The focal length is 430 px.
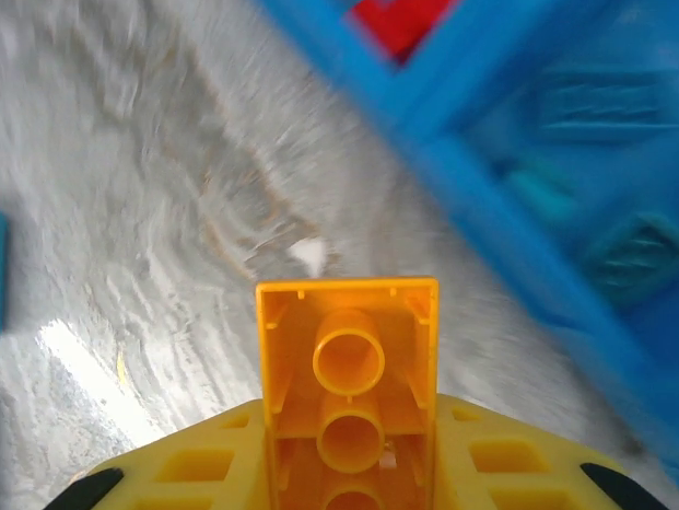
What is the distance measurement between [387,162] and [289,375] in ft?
0.551

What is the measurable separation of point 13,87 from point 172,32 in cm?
8.9

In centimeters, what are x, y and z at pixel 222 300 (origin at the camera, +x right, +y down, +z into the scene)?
(-6.0, 2.3, 22.1)

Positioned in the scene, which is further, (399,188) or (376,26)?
(399,188)

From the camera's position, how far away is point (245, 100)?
0.765 ft

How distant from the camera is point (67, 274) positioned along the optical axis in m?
0.220

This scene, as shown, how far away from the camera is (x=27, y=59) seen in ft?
0.761

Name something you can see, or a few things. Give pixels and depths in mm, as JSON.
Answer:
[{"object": "orange-yellow lego", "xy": [347, 356], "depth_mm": 83}]

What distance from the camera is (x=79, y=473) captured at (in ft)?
0.689

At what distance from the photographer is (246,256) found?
0.224m

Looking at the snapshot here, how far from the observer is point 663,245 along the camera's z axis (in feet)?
0.637

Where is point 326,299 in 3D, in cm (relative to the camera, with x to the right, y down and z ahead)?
(-0.3, 0.9, 8.5)

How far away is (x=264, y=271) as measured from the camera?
0.734 ft

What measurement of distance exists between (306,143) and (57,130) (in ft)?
0.437

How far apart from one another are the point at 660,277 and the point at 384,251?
0.434 feet

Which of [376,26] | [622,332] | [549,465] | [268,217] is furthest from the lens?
[268,217]

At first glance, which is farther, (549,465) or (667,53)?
(667,53)

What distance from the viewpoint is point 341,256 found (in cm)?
22.6
